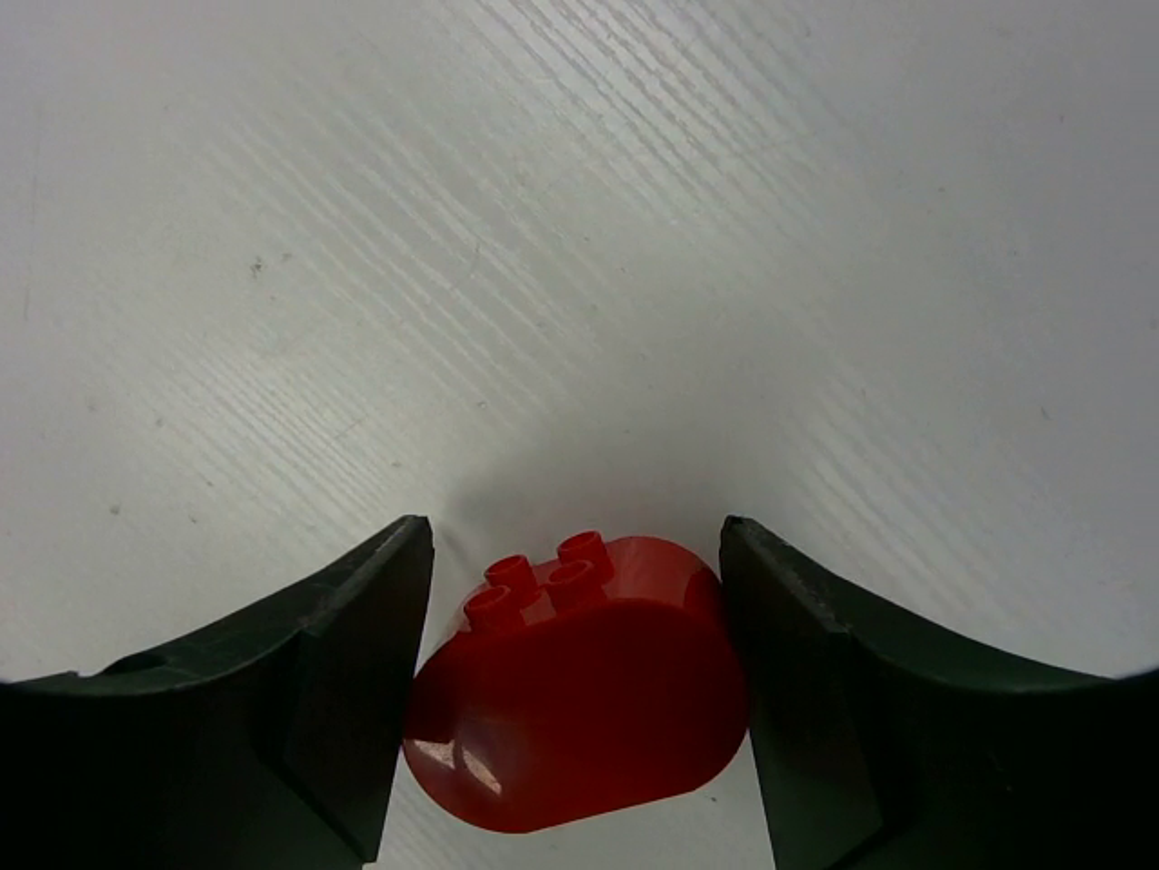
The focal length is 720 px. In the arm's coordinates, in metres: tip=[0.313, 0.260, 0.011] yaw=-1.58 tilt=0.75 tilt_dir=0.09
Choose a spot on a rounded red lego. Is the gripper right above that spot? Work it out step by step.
Rounded red lego: at (582, 696)
Where the gripper would land: (573, 532)
Offset right in the image ~ 0.005 m
Offset up in the image ~ -0.020 m
Image right, in the arm's axes = (cos(yaw), sin(yaw)) = (cos(-1.58), sin(-1.58)) = (-0.009, -1.000)
Image up, in the arm's axes = (-sin(yaw), cos(yaw)) = (1.000, -0.009)
Move = offset right * image right + offset up * image up = 0.005 * (-0.009, -1.000) + (-0.020) * (1.000, -0.009) = (-0.020, -0.005) m
Goal = tip + move = (0.313, 0.260) + (-0.020, -0.005) = (0.293, 0.255) m
Length of the move = sqrt((-0.020)**2 + (-0.005)**2) = 0.021 m
Lined up (within 0.02 m)? 0.021 >= 0.02, so no
